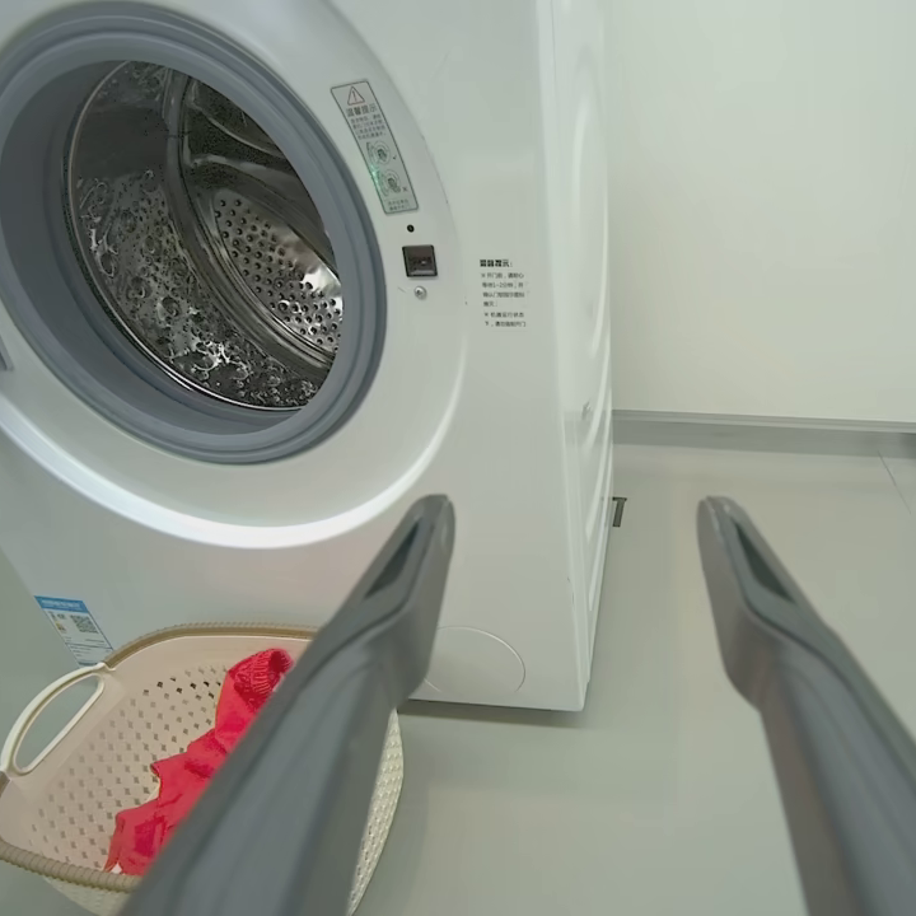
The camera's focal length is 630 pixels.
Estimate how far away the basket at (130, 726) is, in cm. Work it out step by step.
Physical size ≈ 21.8 cm
Edge pixels: (28, 871), (202, 626)
Size in the image = √((202 − 28)² + (871 − 626)²) = 301 px
Depth = focal length × physical size ÷ size in the image = 630 × 21.8 ÷ 301 = 45.6 cm
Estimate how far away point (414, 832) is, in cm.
52.8
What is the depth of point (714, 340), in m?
0.978
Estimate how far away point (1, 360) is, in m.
0.495
